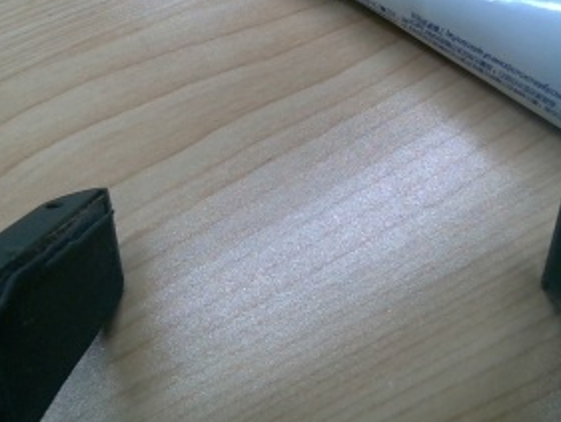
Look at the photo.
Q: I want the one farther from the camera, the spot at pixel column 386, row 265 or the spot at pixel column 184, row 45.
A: spot at pixel column 184, row 45
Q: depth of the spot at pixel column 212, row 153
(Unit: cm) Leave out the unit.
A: 11.2
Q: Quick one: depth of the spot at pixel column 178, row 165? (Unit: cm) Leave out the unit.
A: 11.1
